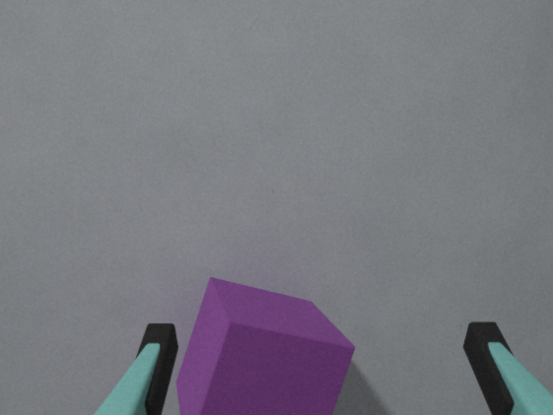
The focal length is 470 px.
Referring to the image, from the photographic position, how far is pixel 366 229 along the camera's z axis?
0.282 m

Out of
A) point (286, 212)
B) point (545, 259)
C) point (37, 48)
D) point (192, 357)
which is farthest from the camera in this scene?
point (545, 259)

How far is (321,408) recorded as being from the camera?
22.0cm

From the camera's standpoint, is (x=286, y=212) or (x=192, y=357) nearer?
(x=192, y=357)

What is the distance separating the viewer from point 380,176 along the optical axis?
0.913 feet

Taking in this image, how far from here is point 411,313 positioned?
300 mm

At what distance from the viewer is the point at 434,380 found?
31.4 cm

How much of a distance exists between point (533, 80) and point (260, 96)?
18.1 cm

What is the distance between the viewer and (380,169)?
0.910 feet

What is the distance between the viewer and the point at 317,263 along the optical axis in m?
0.277

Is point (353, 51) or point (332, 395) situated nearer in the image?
point (332, 395)

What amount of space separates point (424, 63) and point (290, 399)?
200mm

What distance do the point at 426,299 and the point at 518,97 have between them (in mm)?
142

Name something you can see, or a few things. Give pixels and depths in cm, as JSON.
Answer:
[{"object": "block", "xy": [260, 367], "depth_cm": 20.8}]

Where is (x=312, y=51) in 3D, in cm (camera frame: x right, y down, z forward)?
(2.0, -8.5, 25.5)

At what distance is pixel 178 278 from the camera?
25.5 cm

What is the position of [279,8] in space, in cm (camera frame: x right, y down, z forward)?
(0.2, -10.5, 24.6)

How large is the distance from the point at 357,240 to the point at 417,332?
0.079m
